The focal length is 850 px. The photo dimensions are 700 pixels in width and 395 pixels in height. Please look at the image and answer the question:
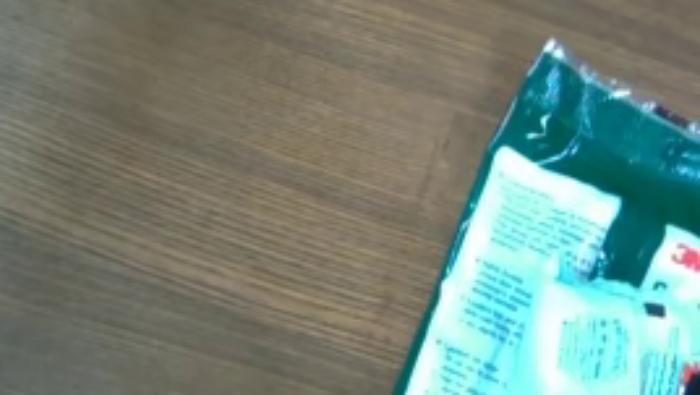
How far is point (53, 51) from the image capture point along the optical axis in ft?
1.01

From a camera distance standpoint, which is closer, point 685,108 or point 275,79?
point 275,79

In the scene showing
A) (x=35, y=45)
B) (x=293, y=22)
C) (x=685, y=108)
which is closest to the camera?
(x=35, y=45)

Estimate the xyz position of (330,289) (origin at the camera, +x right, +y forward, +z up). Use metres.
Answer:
(-0.008, 0.328, -0.034)

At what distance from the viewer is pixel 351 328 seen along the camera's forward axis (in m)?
0.33

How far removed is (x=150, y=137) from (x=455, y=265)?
0.12 metres

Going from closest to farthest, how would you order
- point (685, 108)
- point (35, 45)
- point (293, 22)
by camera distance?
point (35, 45), point (293, 22), point (685, 108)

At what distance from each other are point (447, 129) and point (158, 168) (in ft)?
0.38

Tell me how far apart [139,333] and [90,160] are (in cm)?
6.6

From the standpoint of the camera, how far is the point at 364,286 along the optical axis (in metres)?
0.33

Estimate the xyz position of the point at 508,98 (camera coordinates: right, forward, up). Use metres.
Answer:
(0.062, 0.347, 0.040)

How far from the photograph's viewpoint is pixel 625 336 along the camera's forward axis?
30.5cm

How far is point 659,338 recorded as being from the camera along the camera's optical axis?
12.22 inches

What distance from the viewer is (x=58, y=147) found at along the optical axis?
1.007 feet

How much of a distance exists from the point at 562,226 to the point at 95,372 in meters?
0.18

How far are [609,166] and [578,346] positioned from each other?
78mm

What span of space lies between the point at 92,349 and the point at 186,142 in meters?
0.08

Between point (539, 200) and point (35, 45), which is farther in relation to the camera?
point (539, 200)

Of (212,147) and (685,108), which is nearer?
(212,147)

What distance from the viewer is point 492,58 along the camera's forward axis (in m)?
0.35

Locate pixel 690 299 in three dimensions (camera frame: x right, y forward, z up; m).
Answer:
(0.126, 0.341, -0.037)

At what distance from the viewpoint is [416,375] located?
0.32 meters

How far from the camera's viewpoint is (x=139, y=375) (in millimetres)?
312
